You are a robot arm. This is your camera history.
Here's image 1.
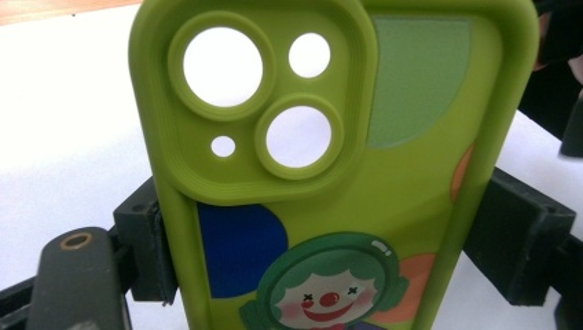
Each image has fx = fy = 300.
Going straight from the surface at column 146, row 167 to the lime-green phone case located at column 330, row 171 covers seven inches.
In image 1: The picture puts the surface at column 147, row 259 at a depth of three inches.
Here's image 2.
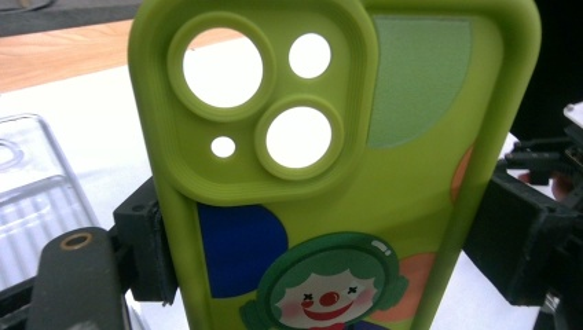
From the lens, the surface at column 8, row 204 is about nine inches away.
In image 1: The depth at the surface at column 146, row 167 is eight inches.
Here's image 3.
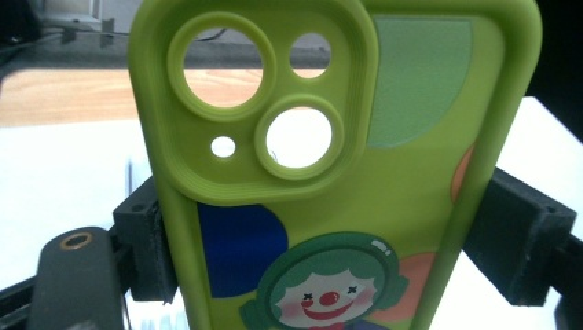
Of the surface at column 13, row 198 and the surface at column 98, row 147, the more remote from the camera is the surface at column 98, row 147.
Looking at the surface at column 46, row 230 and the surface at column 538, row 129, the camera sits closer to the surface at column 46, row 230.
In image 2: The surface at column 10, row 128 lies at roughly ten inches from the camera.
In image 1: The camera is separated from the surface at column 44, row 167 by eight inches.
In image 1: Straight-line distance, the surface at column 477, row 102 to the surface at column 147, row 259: three inches.
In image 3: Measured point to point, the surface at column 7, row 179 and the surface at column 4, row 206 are one inch apart.
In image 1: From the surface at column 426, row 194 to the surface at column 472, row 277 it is nine inches.
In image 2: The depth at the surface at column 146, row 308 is nine inches.
